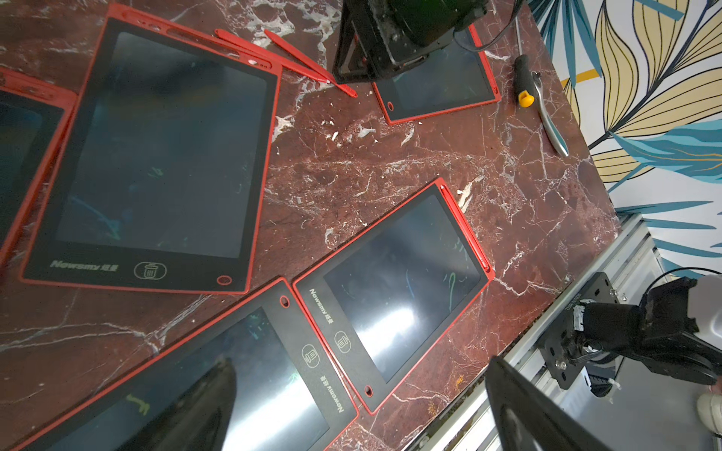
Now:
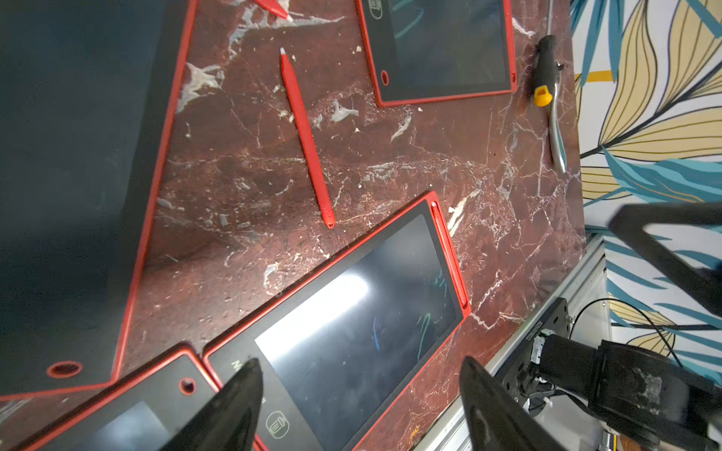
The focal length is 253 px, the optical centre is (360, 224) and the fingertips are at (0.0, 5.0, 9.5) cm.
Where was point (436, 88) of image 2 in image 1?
[430, 107]
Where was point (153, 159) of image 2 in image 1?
[262, 166]
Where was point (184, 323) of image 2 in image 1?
[281, 263]
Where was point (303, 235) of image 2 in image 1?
[347, 210]
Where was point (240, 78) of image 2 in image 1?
[302, 120]
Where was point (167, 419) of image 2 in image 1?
[274, 322]
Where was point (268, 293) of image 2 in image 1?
[328, 248]
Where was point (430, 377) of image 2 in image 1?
[465, 331]
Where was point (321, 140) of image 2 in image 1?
[353, 150]
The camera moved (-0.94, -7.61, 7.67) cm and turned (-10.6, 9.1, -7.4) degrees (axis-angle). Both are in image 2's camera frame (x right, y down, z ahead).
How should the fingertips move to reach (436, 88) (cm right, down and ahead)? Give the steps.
In image 1: (430, 107)
Lens distortion: small, but non-square pixels can throw off triangulation
Depth ≈ 24.3 cm
Right of the camera ≈ 7.3 cm
Down from the camera ≈ -12.2 cm
From the fingertips = (right, down, depth) - fingertips = (7.3, -12.2, 24.3) - (0.0, 5.0, 9.5) = (7.3, -17.2, 14.8) cm
Between the fingers? no
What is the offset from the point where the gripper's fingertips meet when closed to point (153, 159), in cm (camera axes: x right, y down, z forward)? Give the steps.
In image 1: (262, 166)
Lens distortion: small
With the camera's turn undone = (262, 166) rotated by (10.6, -9.1, 7.4) degrees = (216, 90)
Parallax in y = 90 - 159 = -69 px
Pixels from centre = 90 - 224 = -134 px
Depth = (focal length × move down - pixels from centre × move ahead) / parallax = (253 × (-7.61) - (-134) × 7.67) / (-69) = (-1925.33 - (-1027.78)) / (-69) = -897.55 / (-69) = 13.0 cm
Right of the camera = (x - centre x) × depth / focal length = (153 - 360) × 13.0 / 253 = -10.6 cm
Down from the camera = (y - centre y) × depth / focal length = (159 - 224) × 13.0 / 253 = -3.3 cm
From the fingertips = (right, down, depth) - fingertips = (-10.6, -3.3, 13.0) - (0.0, 5.0, 9.5) = (-10.6, -8.3, 3.5) cm
Between the fingers? no
